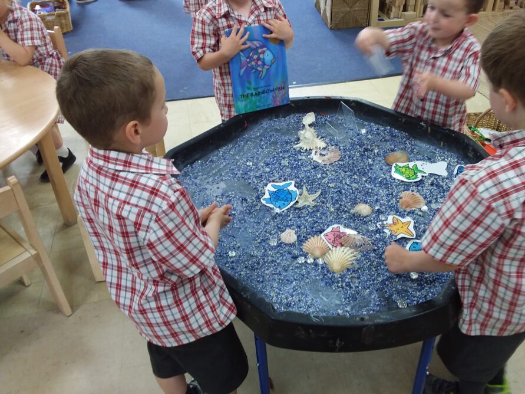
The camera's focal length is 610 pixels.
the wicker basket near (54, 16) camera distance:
3.6 m
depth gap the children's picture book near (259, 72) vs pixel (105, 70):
0.6 m
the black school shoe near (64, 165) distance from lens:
2.6 m
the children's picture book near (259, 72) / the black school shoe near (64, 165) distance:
1.1 m
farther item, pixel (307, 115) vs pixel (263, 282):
pixel (307, 115)
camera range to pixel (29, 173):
2.6 m
